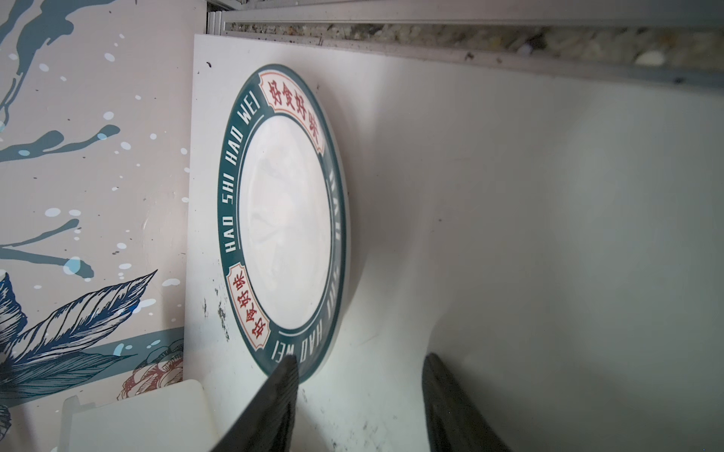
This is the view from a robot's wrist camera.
<question>For the log: distance between the surface at (185, 187) and the surface at (135, 430) in metres? No need to be exact.</question>
<answer>0.32 meters</answer>
<question>For the log: distance between the surface at (132, 205) and the surface at (528, 341) in metres? No need to be exact.</question>
<answer>0.53 meters</answer>
<question>For the log: distance between the surface at (188, 237) and the surface at (631, 188) in metres? No need to be exact.</question>
<answer>0.53 meters</answer>
